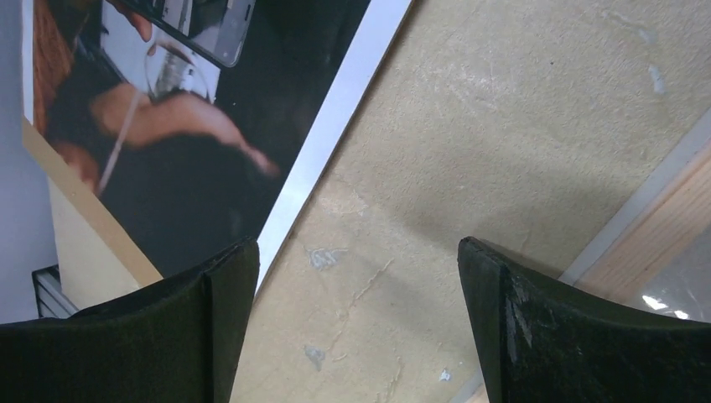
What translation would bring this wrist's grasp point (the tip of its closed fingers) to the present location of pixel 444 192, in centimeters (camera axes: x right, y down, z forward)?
(3.7, -2.2, 0.6)

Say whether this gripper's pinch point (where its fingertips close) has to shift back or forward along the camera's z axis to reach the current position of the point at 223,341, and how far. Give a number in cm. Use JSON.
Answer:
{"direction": "back", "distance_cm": 3.9}

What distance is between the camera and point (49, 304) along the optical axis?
44.6cm

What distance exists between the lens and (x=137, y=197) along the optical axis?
10.89 inches

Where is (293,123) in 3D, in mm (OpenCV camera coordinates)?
(-34, -42, 182)

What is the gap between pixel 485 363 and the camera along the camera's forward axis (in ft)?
0.39

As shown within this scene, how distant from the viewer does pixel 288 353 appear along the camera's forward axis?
238mm

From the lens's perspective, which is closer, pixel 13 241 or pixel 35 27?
pixel 35 27

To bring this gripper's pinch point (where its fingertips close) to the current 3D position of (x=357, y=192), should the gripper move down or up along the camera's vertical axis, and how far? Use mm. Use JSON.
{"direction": "up", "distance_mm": 22}

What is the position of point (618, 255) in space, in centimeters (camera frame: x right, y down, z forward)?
(9.2, 1.7, 12.9)

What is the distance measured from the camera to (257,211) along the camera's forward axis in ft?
0.70

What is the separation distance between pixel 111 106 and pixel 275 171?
0.526ft

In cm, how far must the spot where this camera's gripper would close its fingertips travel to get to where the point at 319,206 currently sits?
4.9

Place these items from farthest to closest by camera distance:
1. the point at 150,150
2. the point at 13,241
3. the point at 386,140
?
the point at 13,241 > the point at 150,150 > the point at 386,140

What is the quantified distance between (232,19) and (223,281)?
14.2cm

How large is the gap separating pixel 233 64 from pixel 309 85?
5.2 centimetres

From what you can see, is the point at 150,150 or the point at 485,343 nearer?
the point at 485,343

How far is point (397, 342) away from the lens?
190 mm

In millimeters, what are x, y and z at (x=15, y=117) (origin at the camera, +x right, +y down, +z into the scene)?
(-330, -86, 342)

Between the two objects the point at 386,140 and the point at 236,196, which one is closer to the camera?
the point at 386,140

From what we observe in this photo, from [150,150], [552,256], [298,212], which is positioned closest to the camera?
[552,256]

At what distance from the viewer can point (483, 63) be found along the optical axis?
0.440 ft

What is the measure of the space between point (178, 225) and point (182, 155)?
5.4 centimetres

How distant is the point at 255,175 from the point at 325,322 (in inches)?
3.71

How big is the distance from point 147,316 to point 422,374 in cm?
15.1

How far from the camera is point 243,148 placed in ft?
0.67

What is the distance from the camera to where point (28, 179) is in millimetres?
379
